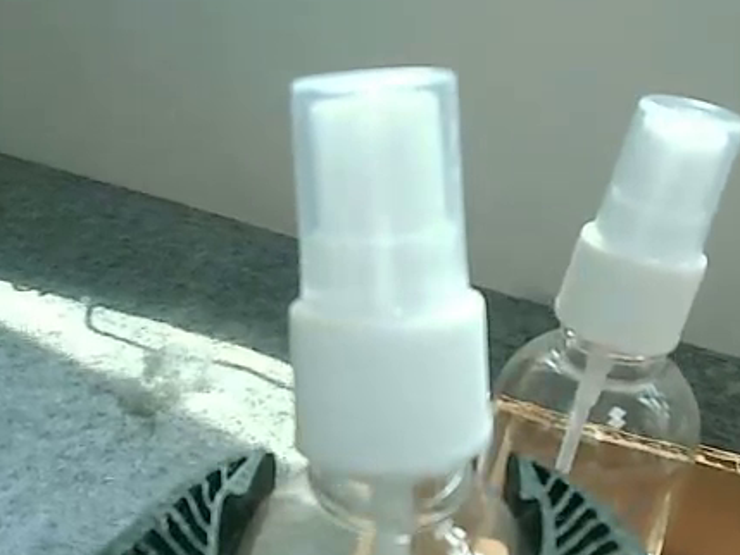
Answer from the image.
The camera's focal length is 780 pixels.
So which is further, the spot at (549, 504) or the box wall at (737, 507)? Answer: I think the box wall at (737, 507).
Which is the more distant of the spot at (468, 245) and the spot at (677, 230)? Answer: That's the spot at (468, 245).
I'm trying to figure out if the spot at (35, 349) or the spot at (140, 52) is closer to the camera. Which? Answer: The spot at (35, 349) is nearer the lens.
Looking at this photo, is the spot at (230, 386) farther from the camera than the spot at (480, 176)? Yes or no? Answer: no
Between the spot at (140, 52) and the box wall at (737, 507), what's the distance? Answer: Best guess: 39.9 cm.
